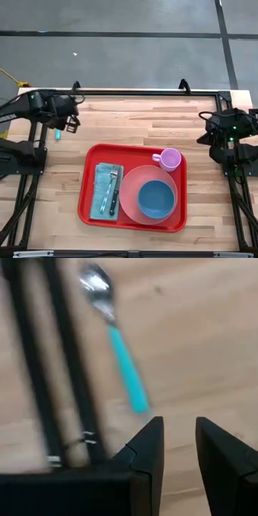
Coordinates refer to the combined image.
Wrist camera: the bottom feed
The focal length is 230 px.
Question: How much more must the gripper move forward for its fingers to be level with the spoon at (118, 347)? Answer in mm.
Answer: 202 millimetres.

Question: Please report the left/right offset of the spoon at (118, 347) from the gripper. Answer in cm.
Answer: Left: 6.6 centimetres.

